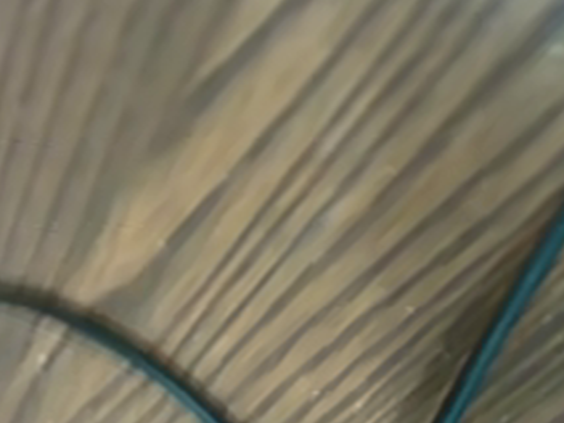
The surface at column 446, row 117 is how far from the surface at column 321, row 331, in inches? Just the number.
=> 2.0
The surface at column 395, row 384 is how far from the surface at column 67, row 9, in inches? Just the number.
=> 3.6
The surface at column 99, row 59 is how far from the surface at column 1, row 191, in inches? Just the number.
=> 1.8
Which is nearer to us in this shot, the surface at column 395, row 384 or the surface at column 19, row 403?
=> surface at column 395, row 384
